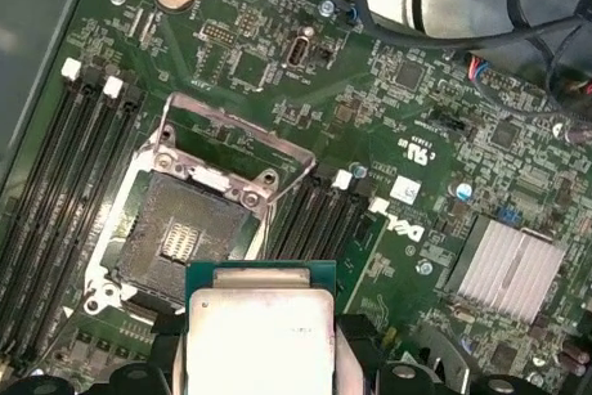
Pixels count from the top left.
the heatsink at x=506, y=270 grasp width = 0.046 m
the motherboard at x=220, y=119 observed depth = 0.253 m
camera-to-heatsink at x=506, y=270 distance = 0.255 m
